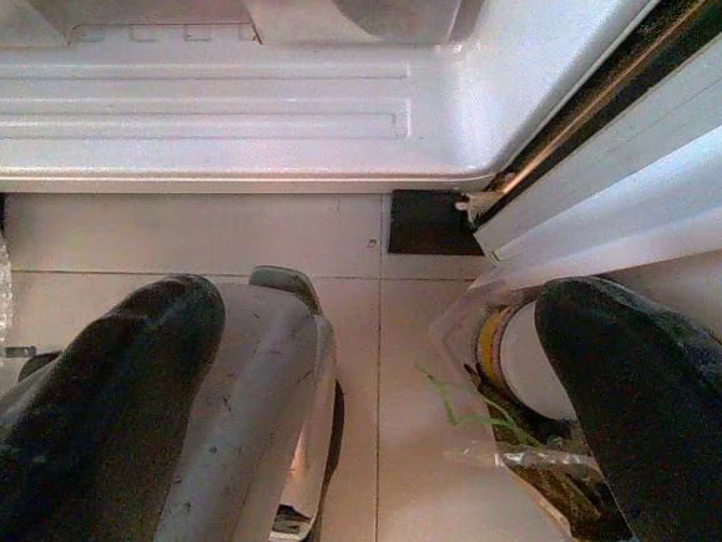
How far do you reckon point (x=279, y=214) is from point (x=604, y=130), in cm? 38.7
Find the distance between point (x=156, y=501) and point (x=215, y=413). Report lengths in cm. 3.5
Along the viewing direction, how far away is point (x=604, y=130), in cm? 22.3
At what distance from the camera does point (x=111, y=131) appear, in cm? 45.3
